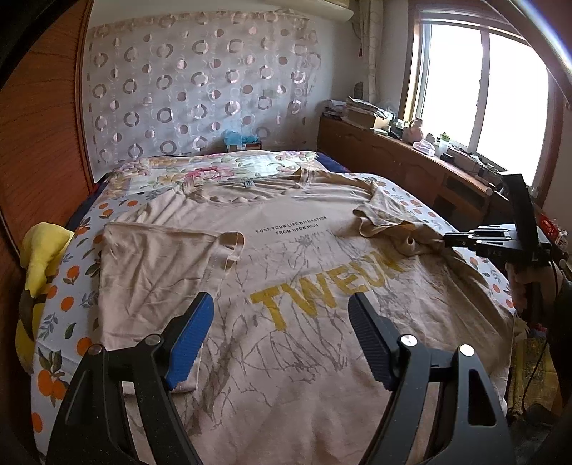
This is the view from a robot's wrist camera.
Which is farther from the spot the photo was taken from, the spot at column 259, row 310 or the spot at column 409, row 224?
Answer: The spot at column 409, row 224
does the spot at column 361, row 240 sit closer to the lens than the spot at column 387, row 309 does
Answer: Nope
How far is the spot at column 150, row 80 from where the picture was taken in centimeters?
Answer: 122.2 cm
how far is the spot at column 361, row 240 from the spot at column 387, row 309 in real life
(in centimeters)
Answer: 11.2 cm
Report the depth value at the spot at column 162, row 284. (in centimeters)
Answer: 18.8 cm
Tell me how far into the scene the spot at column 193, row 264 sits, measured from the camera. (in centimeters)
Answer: 21.4 cm
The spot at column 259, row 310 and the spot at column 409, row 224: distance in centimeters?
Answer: 23.1 cm
